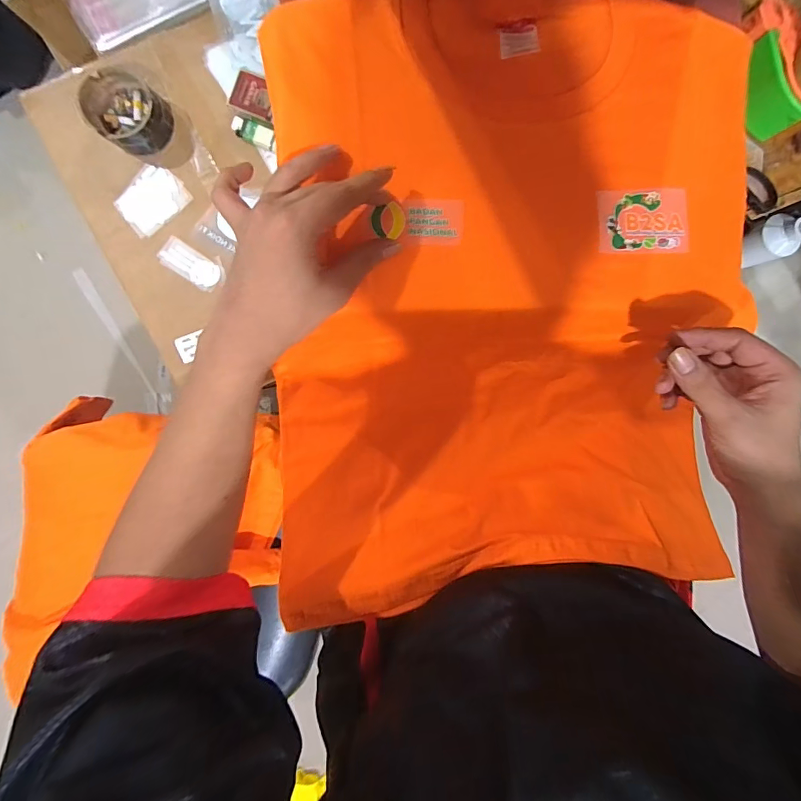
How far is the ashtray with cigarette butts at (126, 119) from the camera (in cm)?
52.2
